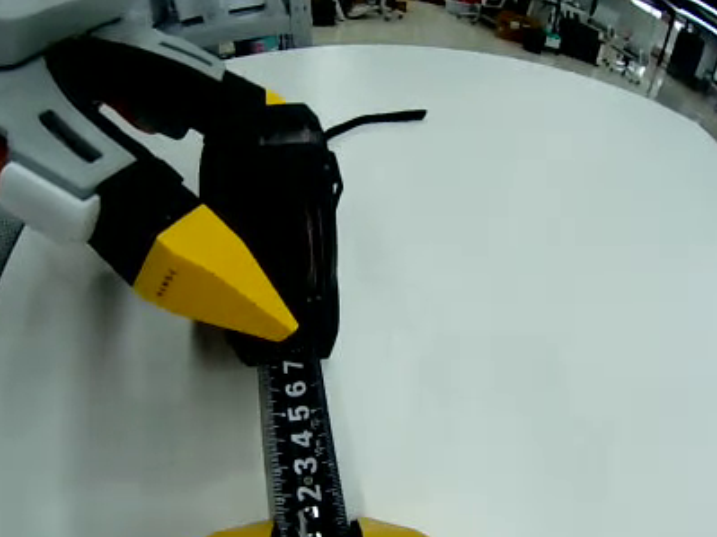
Query: What's the distance between the spot at (227, 446) and the spot at (63, 500) in millimetres? Number only.
Result: 83
Query: Let me know the depth of the spot at (126, 458). Measure in millimetres. Number only.
Result: 118
Query: In terms of distance to the camera, which is greater: the spot at (338, 340) or the spot at (76, 160)?
Result: spot at (338, 340)
Query: Depth-wise, how much farther is the spot at (482, 56) than the spot at (63, 500) in millimetres? Number only.
Result: 368
Query: Check whether the spot at (351, 31) lies at a greater depth than the spot at (227, 446). Answer yes or no.
Result: Yes
Query: Estimate, in the real 3D scene, the distance from the spot at (126, 458) to the spot at (338, 340). Measure in millimetres. Number only.
Result: 104
